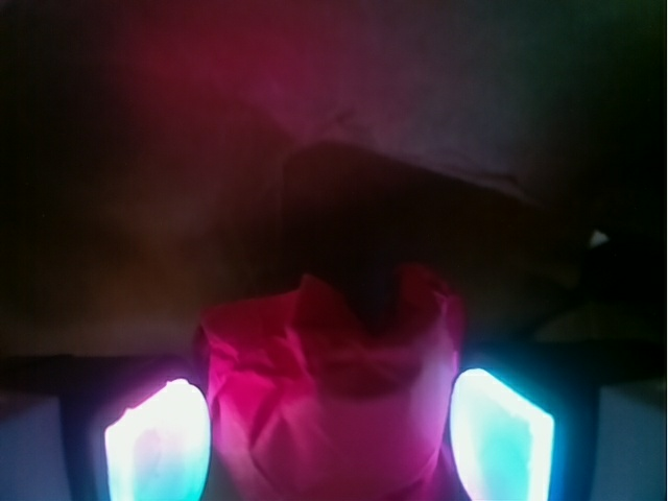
(1) Report the depth value at the point at <255, 22>. Report lengths in mm.
Solution: Judging by eye, the point at <255, 22> is 102 mm from the camera.
(2) Report the depth value at the point at <326, 34>. Report lengths in mm.
Solution: Judging by eye, the point at <326, 34> is 103 mm from the camera.
(3) Report the depth value at the point at <327, 26>. Report lengths in mm.
Solution: Judging by eye, the point at <327, 26> is 102 mm from the camera.
(4) Report the depth value at the point at <284, 29>. Report lengths in mm.
Solution: Judging by eye, the point at <284, 29> is 102 mm from the camera.
